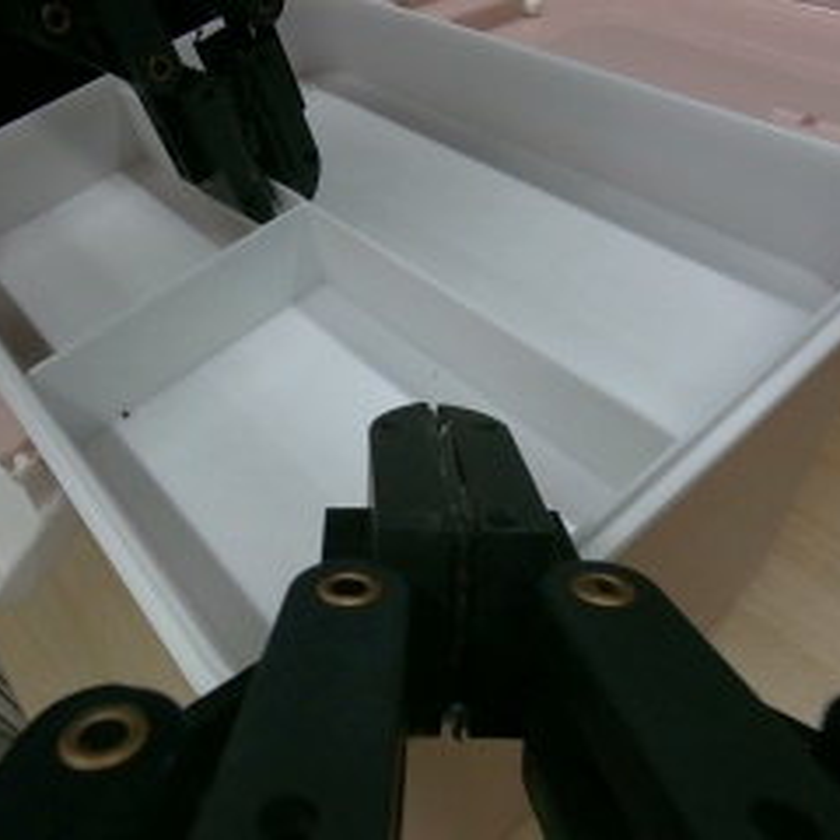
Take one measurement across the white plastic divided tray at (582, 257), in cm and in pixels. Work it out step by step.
Real size ≈ 16.3 cm
Opposite edges: (38, 445), (800, 137)
Size in pixels = √((800 - 38)² + (445 - 137)²) = 822 px
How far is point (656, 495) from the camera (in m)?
0.101
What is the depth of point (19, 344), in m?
0.199
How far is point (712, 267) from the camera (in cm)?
17.3
